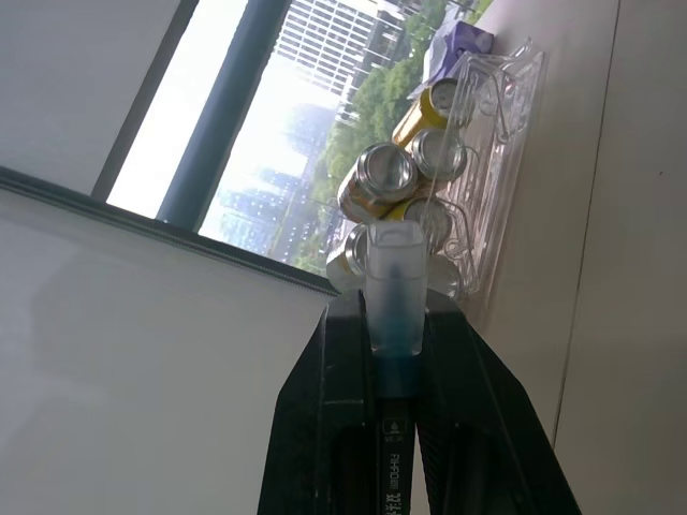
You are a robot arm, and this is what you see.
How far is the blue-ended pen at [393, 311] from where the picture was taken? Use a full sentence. The blue-ended pen at [393, 311] is at a depth of 7.3 centimeters.
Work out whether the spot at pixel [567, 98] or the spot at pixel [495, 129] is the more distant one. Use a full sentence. Checking the spot at pixel [567, 98] against the spot at pixel [495, 129], the farther from the camera turns out to be the spot at pixel [495, 129].
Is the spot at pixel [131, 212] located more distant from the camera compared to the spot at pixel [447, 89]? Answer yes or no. yes
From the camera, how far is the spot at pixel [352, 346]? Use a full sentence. Relative to the camera, the spot at pixel [352, 346] sits at a depth of 7.1 centimeters.
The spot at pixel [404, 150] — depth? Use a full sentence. Seen from the camera, the spot at pixel [404, 150] lies at a depth of 40.1 centimeters.
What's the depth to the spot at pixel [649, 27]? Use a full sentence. The range from the camera to the spot at pixel [649, 27] is 28.7 centimeters.
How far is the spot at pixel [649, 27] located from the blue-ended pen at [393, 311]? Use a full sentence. Going straight from the spot at pixel [649, 27] to the blue-ended pen at [393, 311] covers 33.8 centimeters.
